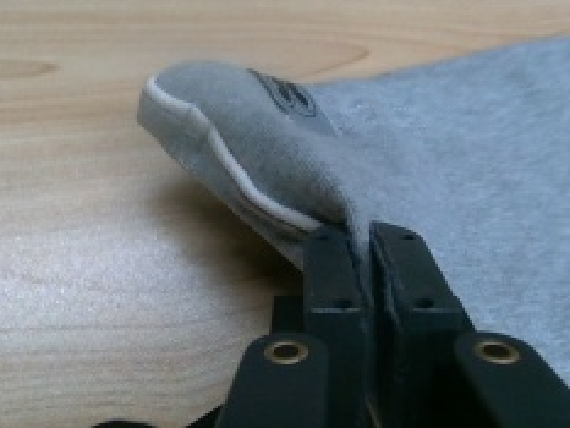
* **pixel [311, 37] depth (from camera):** 181mm
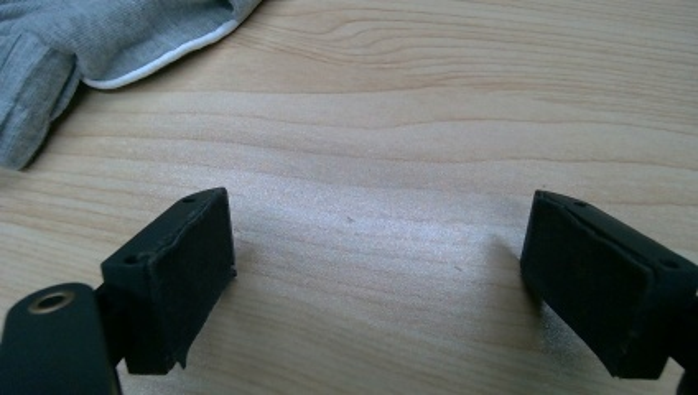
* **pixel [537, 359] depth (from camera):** 89mm
